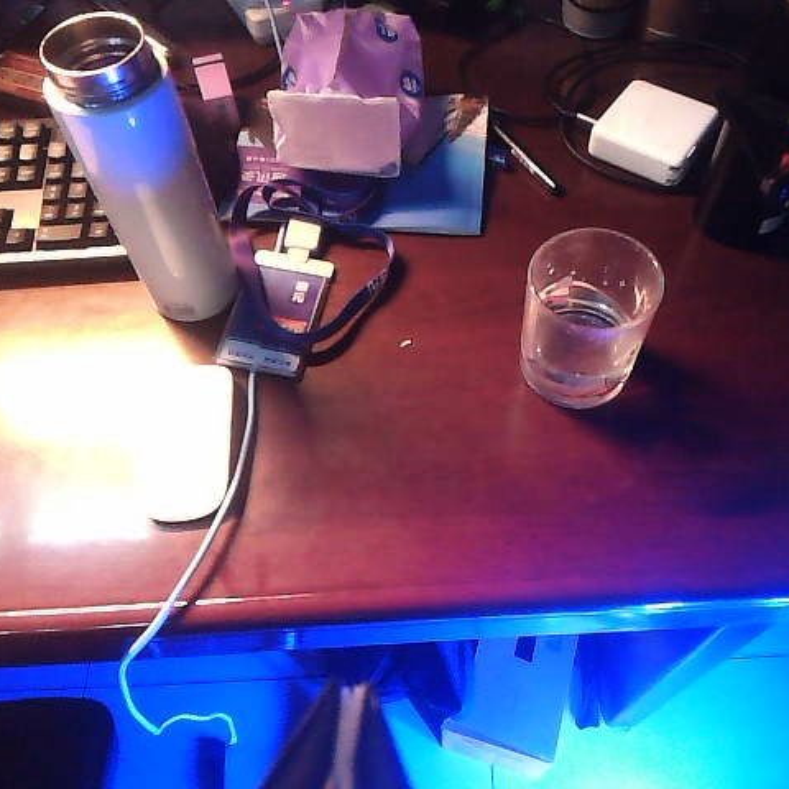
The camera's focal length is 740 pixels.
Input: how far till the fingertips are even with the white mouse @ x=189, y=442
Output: 34.2 centimetres
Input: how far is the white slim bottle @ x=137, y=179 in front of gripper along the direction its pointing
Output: 36.7 centimetres
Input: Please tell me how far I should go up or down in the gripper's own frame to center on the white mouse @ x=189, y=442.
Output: down 18.1 centimetres
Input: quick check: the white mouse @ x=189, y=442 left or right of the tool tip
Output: left
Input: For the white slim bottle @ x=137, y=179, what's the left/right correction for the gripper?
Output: left 15.7 centimetres
